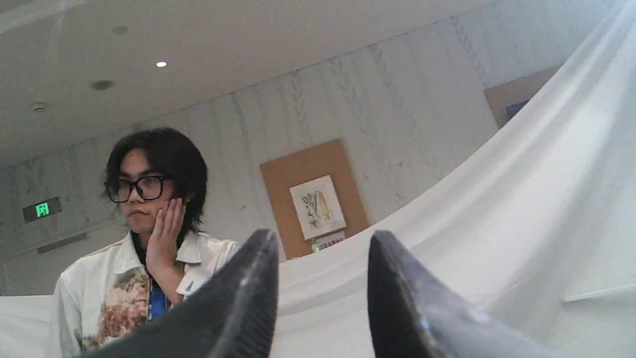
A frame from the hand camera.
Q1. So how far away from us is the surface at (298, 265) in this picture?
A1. 1.50 metres.

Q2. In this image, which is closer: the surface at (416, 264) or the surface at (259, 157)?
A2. The surface at (416, 264), by the look of it.

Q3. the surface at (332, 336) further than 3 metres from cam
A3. No

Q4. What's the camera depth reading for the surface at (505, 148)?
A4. 1.50 metres or so.

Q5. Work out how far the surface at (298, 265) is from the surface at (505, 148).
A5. My estimate is 0.78 metres.

